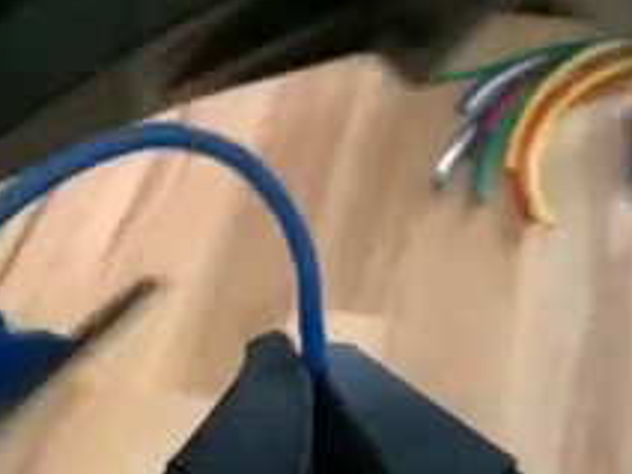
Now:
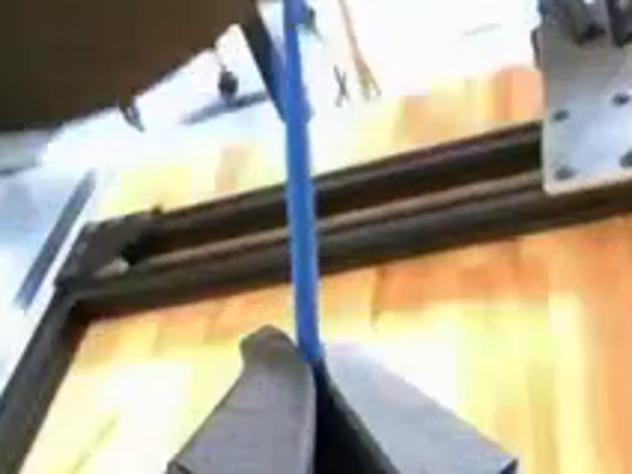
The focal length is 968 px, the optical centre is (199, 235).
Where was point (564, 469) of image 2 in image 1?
[332, 175]
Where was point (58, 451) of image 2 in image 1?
out of view
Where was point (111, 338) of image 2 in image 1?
out of view
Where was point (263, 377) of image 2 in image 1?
on the gripper
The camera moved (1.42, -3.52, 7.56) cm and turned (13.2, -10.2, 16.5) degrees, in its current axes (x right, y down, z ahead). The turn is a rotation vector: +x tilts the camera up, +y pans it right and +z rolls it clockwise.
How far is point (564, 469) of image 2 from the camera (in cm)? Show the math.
Same point in image 1: (332, 175)
Lens distortion: small
Without the rotation = (332, 175) rotated by (-13.2, 10.2, -16.5) degrees = (523, 336)
Parallax in y = 336 - 469 = -133 px
Pixels from centre = 336 - 235 = 101 px
Depth = (focal length * move down - pixels from centre * move ahead) / parallax = (968 * (-3.52) - 101 * 7.56) / (-133) = (-3407.36 - 763.56) / (-133) = -4170.92 / (-133) = 31.4 cm
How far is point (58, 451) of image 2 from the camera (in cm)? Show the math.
Same point in image 1: out of view, so can't triangulate
Depth by eye ≈ 42.5 cm
